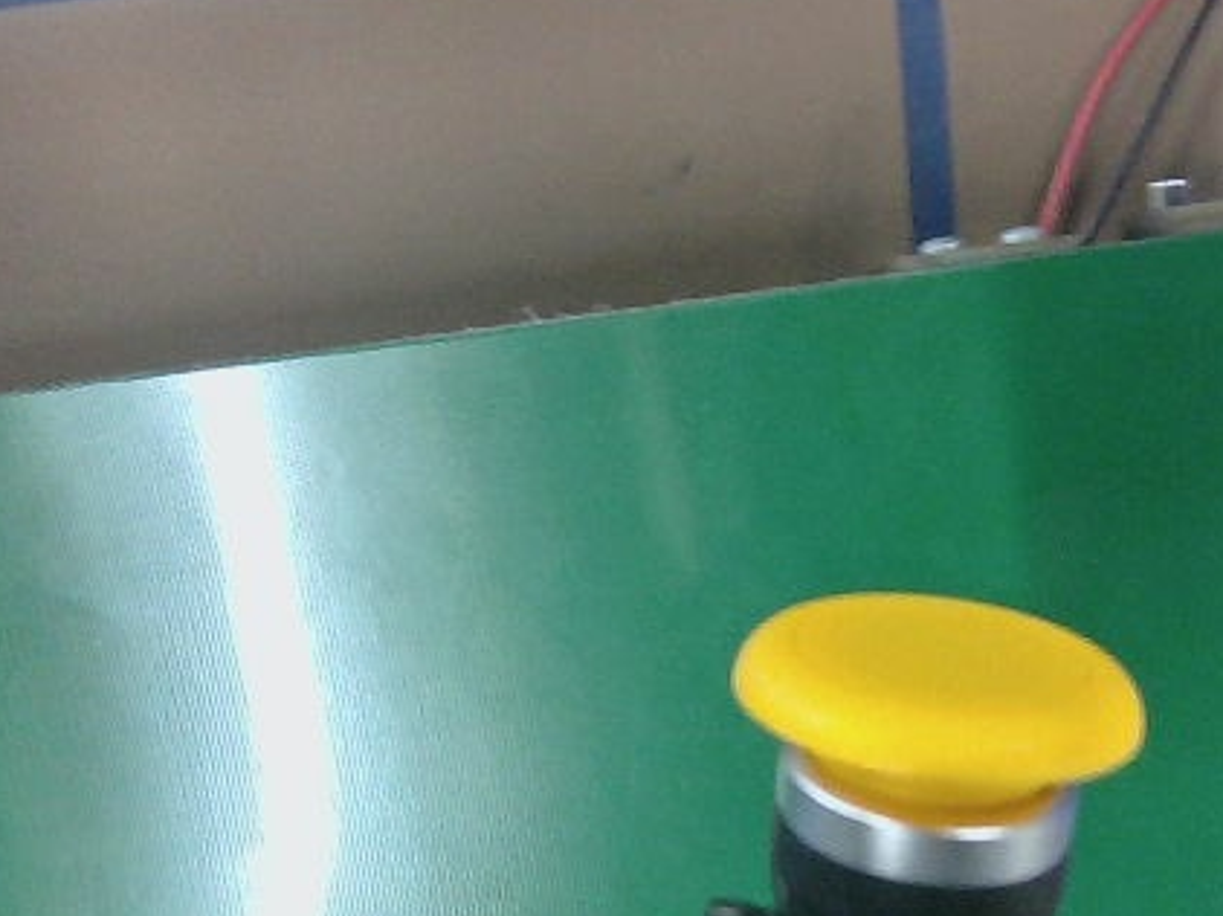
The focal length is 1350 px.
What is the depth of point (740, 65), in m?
0.297
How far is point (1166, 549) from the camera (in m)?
0.245
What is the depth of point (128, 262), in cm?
31.0
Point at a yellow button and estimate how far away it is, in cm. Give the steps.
Pixel: (943, 711)
Edges: (749, 710), (1143, 710)
Size in the image = 1143 - 749 = 394 px
True size ≈ 4.1 cm
Depth = focal length * true size / size in the image = 1350 * 4.1 / 394 = 14.0 cm
